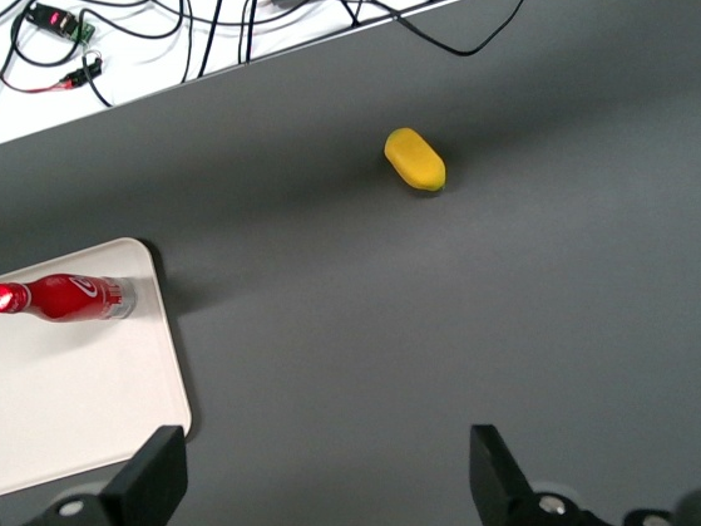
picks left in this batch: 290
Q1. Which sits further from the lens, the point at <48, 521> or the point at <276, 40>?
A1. The point at <276, 40>

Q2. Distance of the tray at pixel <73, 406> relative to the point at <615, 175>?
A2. 731 mm

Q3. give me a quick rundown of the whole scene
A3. A grey work surface has a pale tray at the left with a bottle on it, and a yellow object sits on its own towards the top. Loose cables and a small circuit board are on a white area at the top left. Two dark gripper fingers show at the bottom edge.

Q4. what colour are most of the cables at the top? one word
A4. black

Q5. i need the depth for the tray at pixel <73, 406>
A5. 608 mm

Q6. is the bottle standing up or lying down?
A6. lying on its side

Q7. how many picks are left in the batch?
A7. 290 picks

